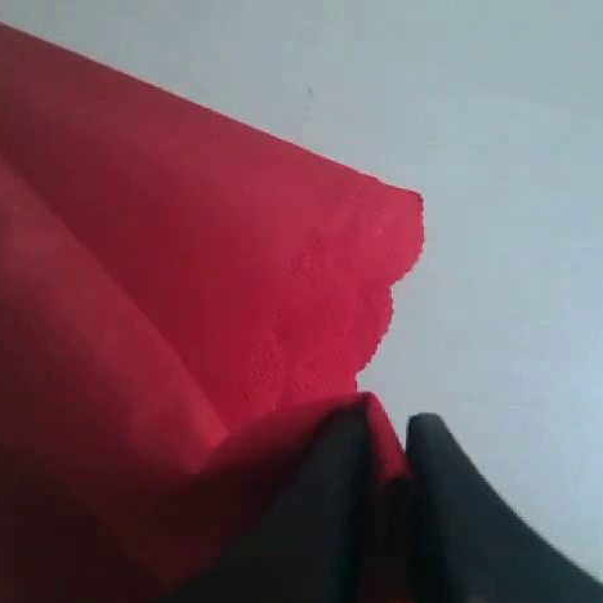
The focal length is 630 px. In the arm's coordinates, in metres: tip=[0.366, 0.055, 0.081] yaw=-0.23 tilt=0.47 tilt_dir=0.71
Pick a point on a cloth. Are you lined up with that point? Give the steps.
Cloth: at (166, 284)
Where the gripper would land: (305, 394)
Error right in the image ≈ -0.042 m
Error up in the image ≈ 0.034 m
Image right, in the arm's axes = (cos(yaw), sin(yaw)) = (cos(-0.23), sin(-0.23)) = (0.974, -0.228)
Image up, in the arm's axes = (-sin(yaw), cos(yaw)) = (0.228, 0.974)
Move = error right · image right + error up · image up = -0.042 · (0.974, -0.228) + 0.034 · (0.228, 0.974) = (-0.033, 0.043) m
New position = tip + move = (0.366, 0.055) + (-0.033, 0.043) = (0.333, 0.098) m
Length of the move = √((-0.033)² + 0.043²) = 0.054 m
Lined up (within 0.02 m)? 0.054 ≥ 0.02, so no
